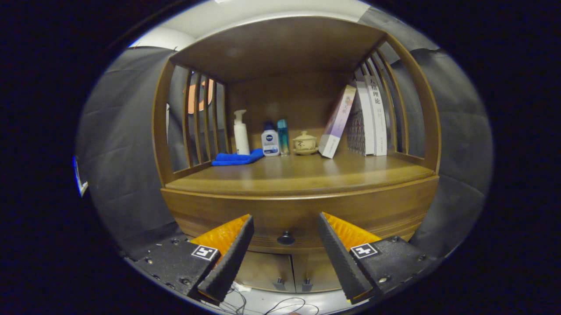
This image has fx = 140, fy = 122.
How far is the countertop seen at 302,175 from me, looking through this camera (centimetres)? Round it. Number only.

24

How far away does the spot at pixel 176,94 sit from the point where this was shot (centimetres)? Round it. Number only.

78

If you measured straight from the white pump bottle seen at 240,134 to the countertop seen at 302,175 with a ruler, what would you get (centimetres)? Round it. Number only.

31

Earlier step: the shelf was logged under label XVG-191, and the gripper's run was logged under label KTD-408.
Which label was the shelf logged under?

The shelf was logged under label XVG-191.

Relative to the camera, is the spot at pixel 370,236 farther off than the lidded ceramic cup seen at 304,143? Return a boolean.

False

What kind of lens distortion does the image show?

It shows strong fisheye distortion, with a round view surrounded by black corners.

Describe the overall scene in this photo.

A two-jawed gripper with orange inner pads faces a wooden cabinet with an open shelf. On the shelf are a blue cloth, several bottles, a small lidded pot and some upright books. Dark sheeting hangs on both sides, and cables lie on the floor below.

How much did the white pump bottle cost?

The photo can't tell.

